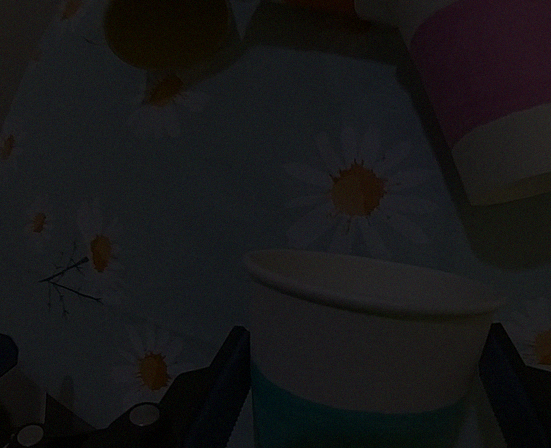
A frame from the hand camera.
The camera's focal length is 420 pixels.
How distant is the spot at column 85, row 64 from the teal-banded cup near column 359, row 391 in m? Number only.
0.303
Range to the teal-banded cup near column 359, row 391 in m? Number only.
0.083
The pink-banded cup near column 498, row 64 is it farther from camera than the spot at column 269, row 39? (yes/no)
No
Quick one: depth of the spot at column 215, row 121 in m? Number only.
0.214
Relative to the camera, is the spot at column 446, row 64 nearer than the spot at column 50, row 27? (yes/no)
Yes
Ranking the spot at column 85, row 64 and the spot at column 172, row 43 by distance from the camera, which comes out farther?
spot at column 85, row 64
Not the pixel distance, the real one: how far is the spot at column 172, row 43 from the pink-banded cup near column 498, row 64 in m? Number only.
0.186
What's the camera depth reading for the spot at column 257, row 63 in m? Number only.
0.213
